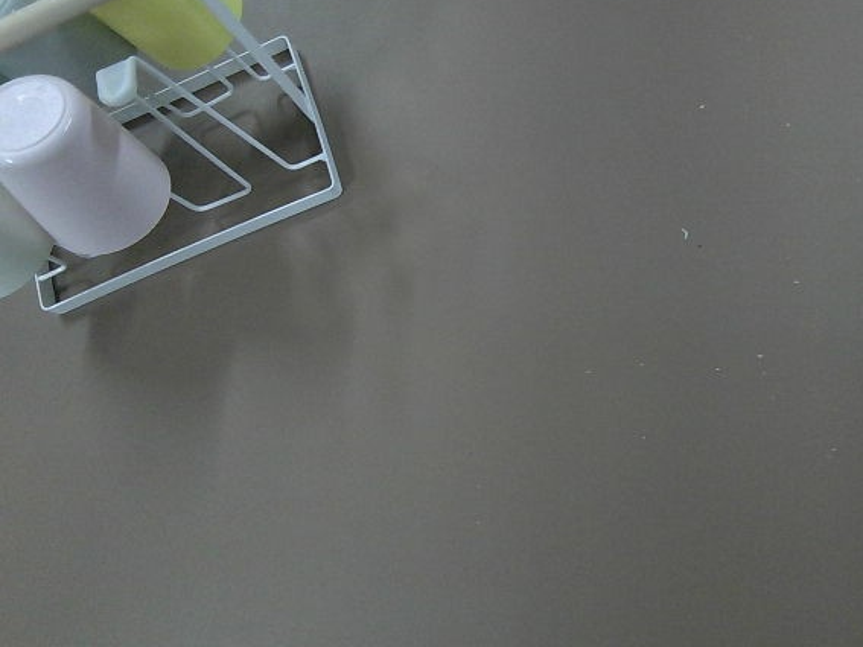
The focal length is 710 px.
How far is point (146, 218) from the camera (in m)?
0.409
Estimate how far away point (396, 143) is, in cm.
48.8
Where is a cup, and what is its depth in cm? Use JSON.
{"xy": [76, 168], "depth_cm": 36.1}
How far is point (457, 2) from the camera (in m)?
0.507
